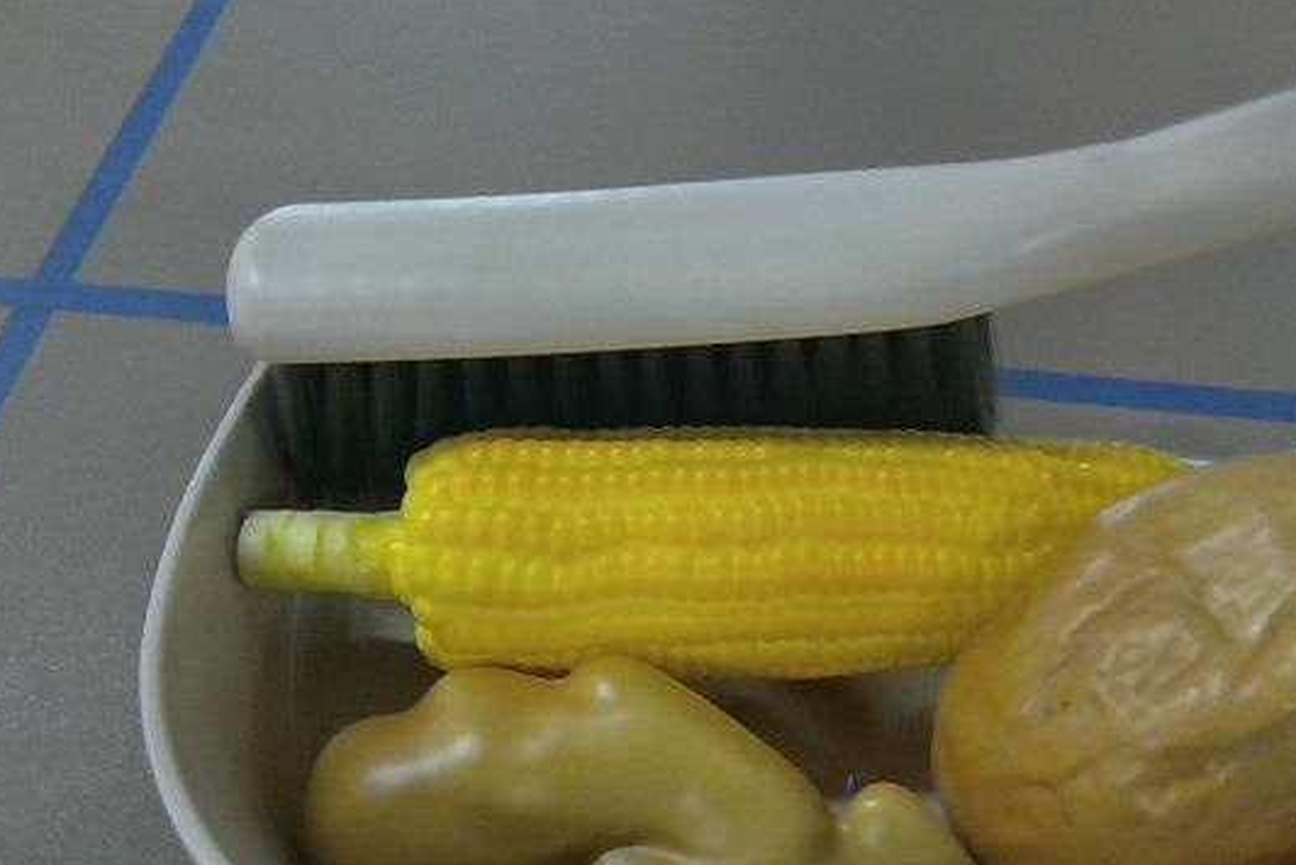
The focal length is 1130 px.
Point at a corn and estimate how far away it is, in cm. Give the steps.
Pixel: (773, 554)
Edge pixels: (710, 430), (710, 676)
Size in pixels = 676 − 430 = 246 px
Physical size ≈ 4.4 cm
Depth = focal length × physical size / size in pixels = 1130 × 4.4 / 246 = 20.2 cm
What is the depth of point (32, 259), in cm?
29.5
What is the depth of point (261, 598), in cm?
21.8
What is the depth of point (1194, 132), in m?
0.209
